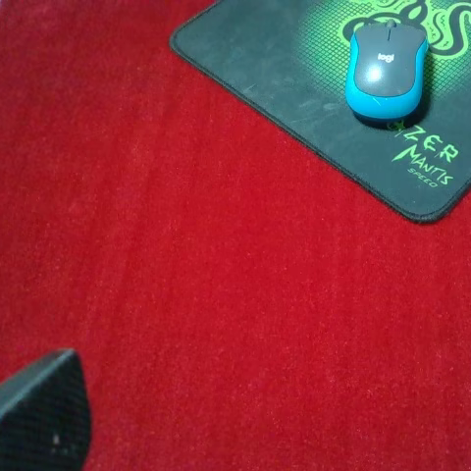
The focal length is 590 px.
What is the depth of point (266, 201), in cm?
41.1
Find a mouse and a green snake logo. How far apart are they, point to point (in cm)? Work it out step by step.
Mouse: at (388, 51), depth ≈ 42.3 cm
Green snake logo: at (444, 25), depth ≈ 48.6 cm
Difference across the image ≈ 6.8 cm
Depth difference = 48.6 - 42.3 = 6.3 cm
Straight-line distance = √(difference across the image² + depth difference²) = √(6.8² + 6.3²) = 9.3 cm
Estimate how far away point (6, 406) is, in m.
0.087
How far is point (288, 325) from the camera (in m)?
0.365
